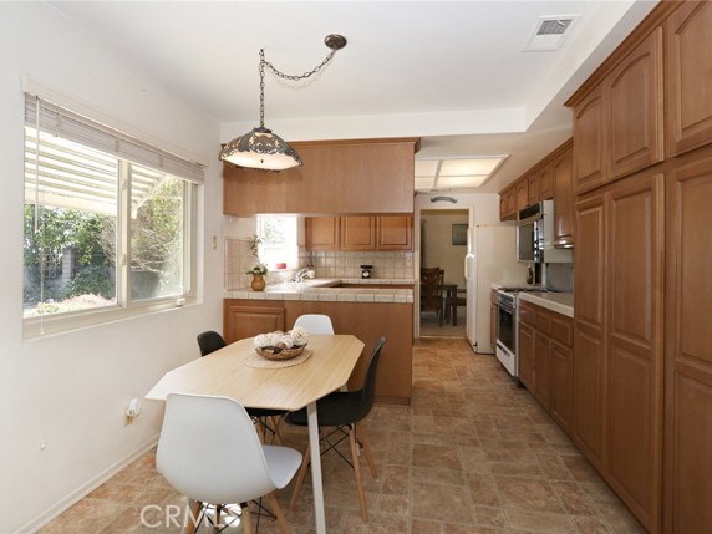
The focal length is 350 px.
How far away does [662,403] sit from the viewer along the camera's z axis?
1.41 metres

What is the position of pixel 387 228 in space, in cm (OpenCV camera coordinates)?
(48, -58, 529)

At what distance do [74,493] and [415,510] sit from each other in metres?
1.74

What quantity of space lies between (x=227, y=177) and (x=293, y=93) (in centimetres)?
106

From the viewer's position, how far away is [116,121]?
1.98 meters

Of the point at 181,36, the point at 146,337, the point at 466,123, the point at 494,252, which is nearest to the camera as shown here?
the point at 181,36

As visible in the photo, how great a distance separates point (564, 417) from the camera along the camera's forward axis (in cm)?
238

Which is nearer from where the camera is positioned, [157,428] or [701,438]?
[701,438]

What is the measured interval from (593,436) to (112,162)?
322 centimetres

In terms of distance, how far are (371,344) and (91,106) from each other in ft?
8.00

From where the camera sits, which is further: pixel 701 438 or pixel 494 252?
pixel 494 252

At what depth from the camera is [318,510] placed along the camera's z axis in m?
1.49

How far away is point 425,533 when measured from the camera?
1590 mm

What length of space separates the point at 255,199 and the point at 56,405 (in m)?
2.01

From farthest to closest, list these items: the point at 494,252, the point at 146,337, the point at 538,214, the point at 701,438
the point at 494,252 > the point at 538,214 > the point at 146,337 > the point at 701,438

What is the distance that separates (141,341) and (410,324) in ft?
6.51

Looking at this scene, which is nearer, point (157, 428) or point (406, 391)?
point (157, 428)

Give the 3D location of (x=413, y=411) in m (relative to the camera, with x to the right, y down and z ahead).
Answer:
(0.48, 1.19, 2.89)

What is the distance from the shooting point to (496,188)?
16.7 feet

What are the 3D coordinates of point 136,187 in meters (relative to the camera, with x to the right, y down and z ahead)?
(-1.43, -0.52, 2.29)

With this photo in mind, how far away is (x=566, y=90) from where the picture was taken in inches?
82.9

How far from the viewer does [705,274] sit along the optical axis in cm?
122

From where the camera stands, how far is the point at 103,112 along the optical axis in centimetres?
191
